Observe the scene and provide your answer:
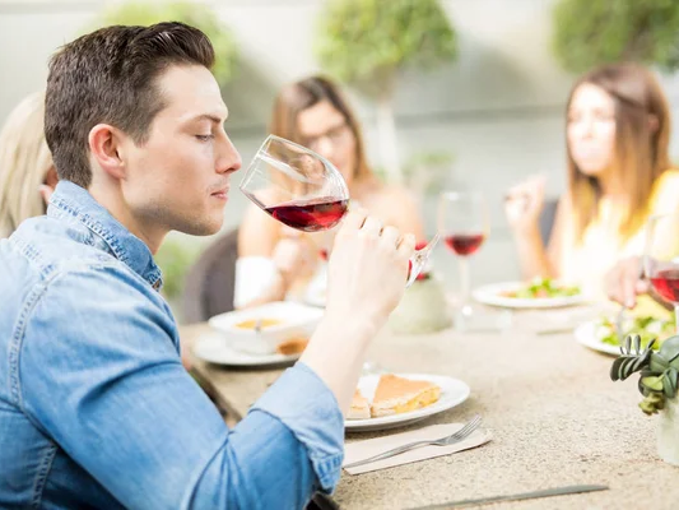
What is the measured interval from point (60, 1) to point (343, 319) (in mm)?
4147

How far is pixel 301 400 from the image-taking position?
103 centimetres

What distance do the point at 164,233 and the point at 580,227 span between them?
6.91 ft

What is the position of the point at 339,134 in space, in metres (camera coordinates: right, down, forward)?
(0.00, -0.45, 3.37)

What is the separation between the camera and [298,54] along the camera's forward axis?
524cm

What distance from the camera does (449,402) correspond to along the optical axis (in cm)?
141

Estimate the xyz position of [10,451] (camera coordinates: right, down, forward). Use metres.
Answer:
(-0.37, 0.22, 1.03)

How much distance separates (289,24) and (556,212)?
2.44 m

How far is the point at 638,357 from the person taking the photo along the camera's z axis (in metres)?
1.14

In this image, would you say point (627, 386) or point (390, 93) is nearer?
point (627, 386)

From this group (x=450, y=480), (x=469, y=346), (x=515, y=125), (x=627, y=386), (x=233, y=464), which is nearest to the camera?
(x=233, y=464)

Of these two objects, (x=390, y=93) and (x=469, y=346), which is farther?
(x=390, y=93)

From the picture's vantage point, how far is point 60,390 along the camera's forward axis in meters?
0.97

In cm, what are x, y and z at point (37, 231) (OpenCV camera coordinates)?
(-39, -3, 116)

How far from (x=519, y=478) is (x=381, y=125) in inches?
168

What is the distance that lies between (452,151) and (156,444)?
4.67 m

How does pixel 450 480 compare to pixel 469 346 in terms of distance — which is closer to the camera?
pixel 450 480

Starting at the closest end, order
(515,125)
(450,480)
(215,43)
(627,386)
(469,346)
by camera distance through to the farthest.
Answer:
1. (450,480)
2. (627,386)
3. (469,346)
4. (215,43)
5. (515,125)

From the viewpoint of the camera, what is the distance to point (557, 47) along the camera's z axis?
5438 mm

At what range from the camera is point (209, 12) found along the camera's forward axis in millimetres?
4799

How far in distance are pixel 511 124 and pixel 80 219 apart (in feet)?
15.4

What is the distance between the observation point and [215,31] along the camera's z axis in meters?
4.67

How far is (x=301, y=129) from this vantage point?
3.36 metres
